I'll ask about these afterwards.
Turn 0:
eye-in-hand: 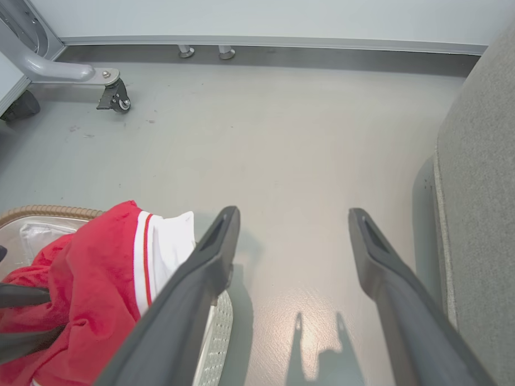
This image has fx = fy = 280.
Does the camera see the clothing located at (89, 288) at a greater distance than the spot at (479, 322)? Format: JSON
{"estimate": true}
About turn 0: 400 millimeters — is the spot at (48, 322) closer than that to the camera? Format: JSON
{"estimate": true}
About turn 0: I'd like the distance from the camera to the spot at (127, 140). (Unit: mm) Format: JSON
{"estimate_mm": 571}
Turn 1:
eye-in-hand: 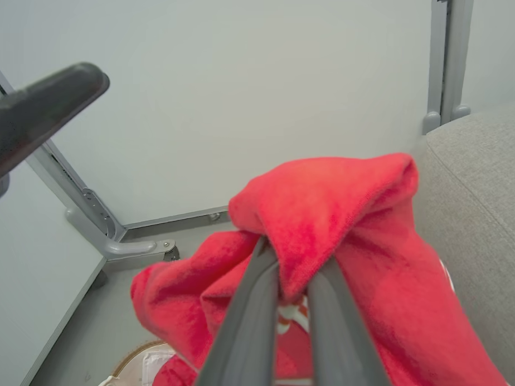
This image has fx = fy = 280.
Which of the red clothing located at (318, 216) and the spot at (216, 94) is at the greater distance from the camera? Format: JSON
{"estimate": "spot at (216, 94)"}
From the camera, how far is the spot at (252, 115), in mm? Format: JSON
{"estimate_mm": 670}
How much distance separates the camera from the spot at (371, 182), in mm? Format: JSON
{"estimate_mm": 92}
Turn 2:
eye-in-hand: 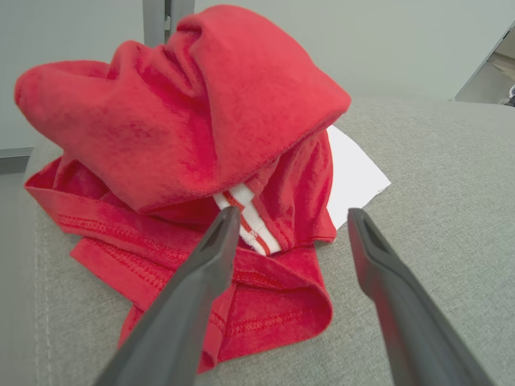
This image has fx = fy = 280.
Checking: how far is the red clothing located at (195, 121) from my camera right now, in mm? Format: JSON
{"estimate_mm": 119}
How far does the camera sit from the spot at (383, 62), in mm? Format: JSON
{"estimate_mm": 703}
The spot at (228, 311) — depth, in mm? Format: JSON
{"estimate_mm": 139}
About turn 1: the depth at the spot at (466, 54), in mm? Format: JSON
{"estimate_mm": 541}
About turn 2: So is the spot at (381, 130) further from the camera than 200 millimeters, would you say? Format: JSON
{"estimate": true}
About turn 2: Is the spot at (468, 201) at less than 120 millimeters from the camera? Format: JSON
{"estimate": false}
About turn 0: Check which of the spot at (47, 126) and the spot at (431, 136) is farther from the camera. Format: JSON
{"estimate": "spot at (47, 126)"}
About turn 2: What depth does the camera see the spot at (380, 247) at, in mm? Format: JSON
{"estimate_mm": 84}
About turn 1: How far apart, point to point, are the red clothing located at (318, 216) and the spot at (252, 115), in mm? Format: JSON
{"estimate_mm": 618}
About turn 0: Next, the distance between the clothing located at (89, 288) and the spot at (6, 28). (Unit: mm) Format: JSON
{"estimate_mm": 591}
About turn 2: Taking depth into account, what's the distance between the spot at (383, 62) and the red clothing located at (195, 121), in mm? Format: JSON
{"estimate_mm": 760}
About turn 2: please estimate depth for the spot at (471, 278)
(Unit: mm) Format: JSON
{"estimate_mm": 200}
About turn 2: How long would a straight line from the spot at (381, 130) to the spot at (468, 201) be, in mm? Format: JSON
{"estimate_mm": 125}
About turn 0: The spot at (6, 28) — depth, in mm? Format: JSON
{"estimate_mm": 527}
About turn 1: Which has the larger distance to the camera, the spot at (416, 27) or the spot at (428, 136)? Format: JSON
{"estimate": "spot at (416, 27)"}
